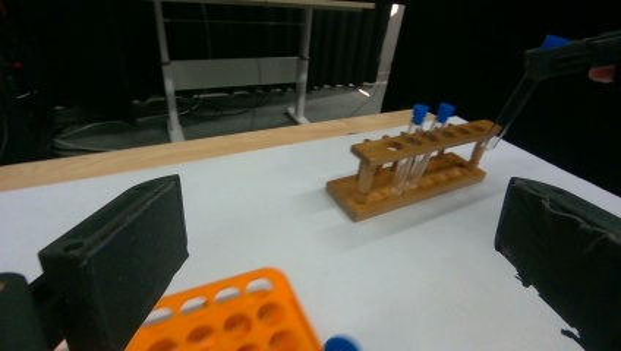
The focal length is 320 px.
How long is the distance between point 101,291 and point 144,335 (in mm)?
167

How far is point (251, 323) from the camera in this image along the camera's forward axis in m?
0.205

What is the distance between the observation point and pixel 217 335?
0.197m

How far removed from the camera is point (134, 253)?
0.065 m

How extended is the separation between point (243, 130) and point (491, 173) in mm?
1567

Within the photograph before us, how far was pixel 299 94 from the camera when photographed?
1.956 meters

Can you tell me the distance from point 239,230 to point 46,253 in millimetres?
295

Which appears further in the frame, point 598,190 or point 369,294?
point 598,190

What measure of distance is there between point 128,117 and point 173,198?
68.39 inches

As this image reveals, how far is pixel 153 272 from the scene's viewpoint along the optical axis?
7.2cm

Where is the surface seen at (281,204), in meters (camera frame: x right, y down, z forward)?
(-0.035, 0.033, 0.386)

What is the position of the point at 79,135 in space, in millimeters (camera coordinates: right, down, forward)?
(-1221, -218, 1669)

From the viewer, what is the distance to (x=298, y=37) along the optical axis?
2.230 metres

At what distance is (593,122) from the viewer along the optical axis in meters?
0.871

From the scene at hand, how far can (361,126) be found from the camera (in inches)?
25.34

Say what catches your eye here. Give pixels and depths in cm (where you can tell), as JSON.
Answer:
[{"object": "orange rack", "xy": [227, 319], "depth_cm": 20.6}, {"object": "blue cap", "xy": [340, 344]}]

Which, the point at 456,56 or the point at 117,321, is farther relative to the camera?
the point at 456,56

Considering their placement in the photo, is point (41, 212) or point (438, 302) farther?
point (41, 212)
